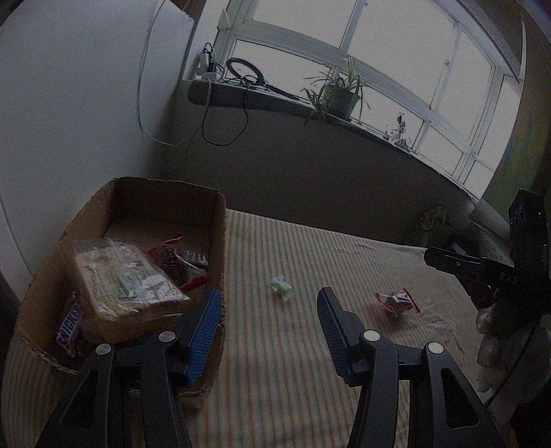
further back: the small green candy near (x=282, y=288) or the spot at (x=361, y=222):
The spot at (x=361, y=222).
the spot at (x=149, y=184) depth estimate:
280 mm.
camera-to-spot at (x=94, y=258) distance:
155 mm.
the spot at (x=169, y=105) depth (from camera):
556 mm.
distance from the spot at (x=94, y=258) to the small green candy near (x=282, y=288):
213 mm.
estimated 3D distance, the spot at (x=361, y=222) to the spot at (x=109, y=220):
891 mm.
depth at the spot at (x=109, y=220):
256 mm.
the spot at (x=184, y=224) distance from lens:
315 mm.
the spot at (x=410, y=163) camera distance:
789 mm.
